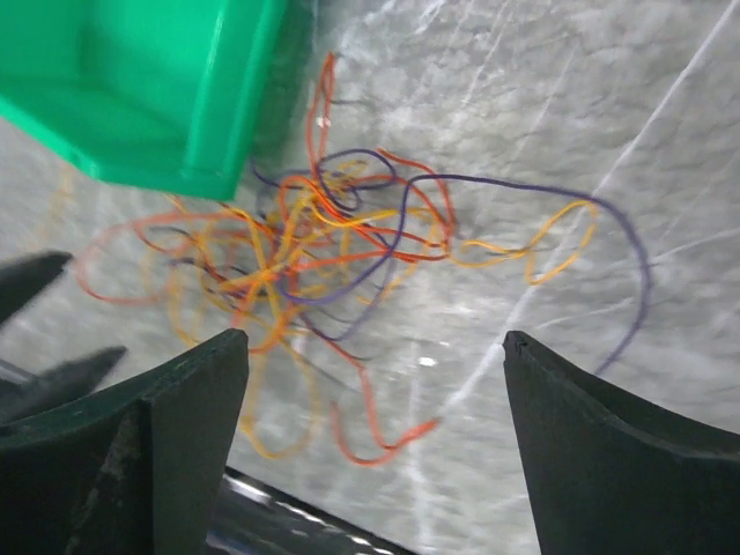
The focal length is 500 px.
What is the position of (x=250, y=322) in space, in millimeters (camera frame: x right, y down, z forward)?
(-78, 29, 334)

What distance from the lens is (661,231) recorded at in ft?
0.685

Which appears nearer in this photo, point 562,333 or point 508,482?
point 562,333

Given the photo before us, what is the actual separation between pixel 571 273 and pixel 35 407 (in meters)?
0.225

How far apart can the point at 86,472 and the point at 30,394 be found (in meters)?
0.139

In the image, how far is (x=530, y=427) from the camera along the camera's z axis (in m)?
0.116

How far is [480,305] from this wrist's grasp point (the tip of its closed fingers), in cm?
12.0

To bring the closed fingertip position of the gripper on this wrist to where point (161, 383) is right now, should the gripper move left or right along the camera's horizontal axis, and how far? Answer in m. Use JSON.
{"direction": "left", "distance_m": 0.042}

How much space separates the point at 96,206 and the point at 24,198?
88mm

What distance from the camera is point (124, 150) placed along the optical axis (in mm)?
266

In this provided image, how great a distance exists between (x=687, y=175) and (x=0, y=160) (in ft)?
1.595

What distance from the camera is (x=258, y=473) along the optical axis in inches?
14.47

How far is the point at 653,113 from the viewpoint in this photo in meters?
0.200

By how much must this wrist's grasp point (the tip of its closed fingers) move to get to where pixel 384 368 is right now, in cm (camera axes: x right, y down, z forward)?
(0.7, 3.5, 14.4)

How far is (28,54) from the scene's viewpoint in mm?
315

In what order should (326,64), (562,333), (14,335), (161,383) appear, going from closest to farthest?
(161,383)
(562,333)
(326,64)
(14,335)

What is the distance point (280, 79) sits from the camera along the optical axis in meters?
0.277

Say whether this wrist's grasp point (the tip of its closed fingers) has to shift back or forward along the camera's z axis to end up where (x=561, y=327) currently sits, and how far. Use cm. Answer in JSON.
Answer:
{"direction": "forward", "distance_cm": 9.0}

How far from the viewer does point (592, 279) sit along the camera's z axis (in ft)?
0.744

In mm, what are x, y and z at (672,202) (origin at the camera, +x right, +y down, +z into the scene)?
(127, -31, 204)

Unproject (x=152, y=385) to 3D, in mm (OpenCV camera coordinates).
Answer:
(-42, 21, 98)

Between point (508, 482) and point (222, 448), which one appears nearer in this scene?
point (222, 448)

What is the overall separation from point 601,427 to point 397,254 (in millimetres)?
199

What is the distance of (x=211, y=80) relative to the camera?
24.5 cm

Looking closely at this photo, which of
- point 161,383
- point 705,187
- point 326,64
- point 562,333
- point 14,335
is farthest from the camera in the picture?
point 14,335

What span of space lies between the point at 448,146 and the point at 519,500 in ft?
0.639

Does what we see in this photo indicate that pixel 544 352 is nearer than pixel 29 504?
No
